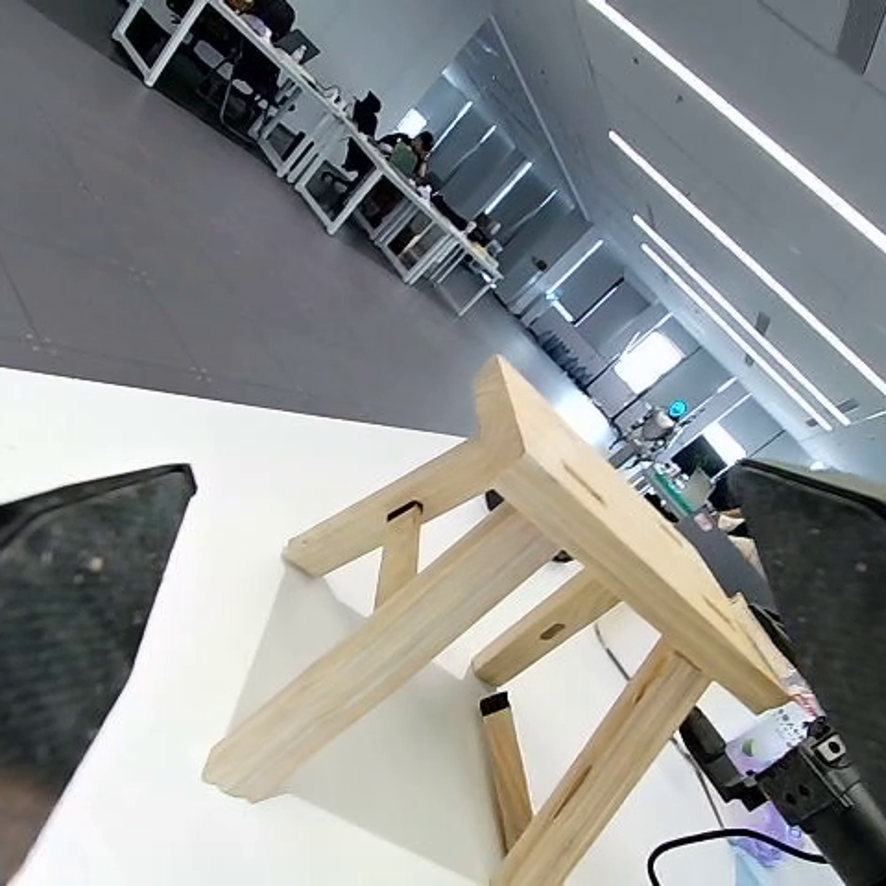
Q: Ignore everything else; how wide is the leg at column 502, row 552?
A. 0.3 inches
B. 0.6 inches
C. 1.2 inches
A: C.
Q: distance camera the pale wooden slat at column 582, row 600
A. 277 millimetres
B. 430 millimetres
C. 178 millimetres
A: B.
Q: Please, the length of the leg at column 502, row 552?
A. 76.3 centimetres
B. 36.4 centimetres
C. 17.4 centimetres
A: C.
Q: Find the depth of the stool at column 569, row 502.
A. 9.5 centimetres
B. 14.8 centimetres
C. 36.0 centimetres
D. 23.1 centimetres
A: D.
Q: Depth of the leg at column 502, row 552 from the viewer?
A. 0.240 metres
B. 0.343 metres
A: A.
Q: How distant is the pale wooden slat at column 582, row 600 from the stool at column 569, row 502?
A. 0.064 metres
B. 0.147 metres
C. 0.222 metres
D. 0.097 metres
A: C.
